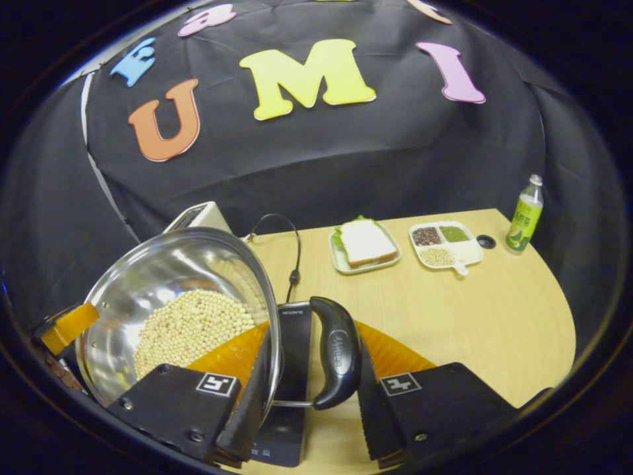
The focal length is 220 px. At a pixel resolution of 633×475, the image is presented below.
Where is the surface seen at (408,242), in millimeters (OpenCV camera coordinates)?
(221, 12, 476)

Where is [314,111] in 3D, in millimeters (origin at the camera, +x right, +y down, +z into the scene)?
(-1, -405, 503)

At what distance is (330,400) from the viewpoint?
6.6 centimetres

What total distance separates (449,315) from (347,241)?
0.276 m

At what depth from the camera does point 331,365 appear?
0.267 feet

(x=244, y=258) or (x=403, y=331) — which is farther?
(x=403, y=331)

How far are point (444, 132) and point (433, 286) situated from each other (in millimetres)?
523

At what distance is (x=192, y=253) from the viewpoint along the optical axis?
0.683 feet

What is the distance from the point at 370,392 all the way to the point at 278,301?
35.4 cm

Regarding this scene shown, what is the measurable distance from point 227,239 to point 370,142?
54.0cm

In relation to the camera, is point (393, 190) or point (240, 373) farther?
point (393, 190)

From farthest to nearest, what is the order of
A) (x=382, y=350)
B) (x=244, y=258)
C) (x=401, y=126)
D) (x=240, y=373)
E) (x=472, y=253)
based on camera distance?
(x=401, y=126)
(x=472, y=253)
(x=244, y=258)
(x=382, y=350)
(x=240, y=373)

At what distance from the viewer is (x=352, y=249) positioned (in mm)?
444

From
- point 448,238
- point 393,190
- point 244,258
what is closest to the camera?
point 244,258

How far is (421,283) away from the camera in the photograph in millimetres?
370

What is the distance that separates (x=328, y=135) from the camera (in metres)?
0.545

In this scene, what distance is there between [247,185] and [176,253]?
1.516 ft

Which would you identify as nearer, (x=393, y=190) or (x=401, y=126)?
(x=401, y=126)

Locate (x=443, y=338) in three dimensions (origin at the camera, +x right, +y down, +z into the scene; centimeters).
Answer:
(20.8, 18.2, 26.2)

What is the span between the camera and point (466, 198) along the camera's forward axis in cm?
62.8

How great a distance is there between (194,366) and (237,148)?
2.080 feet

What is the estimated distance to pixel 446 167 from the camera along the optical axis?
568 millimetres

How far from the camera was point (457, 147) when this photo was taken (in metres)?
0.516
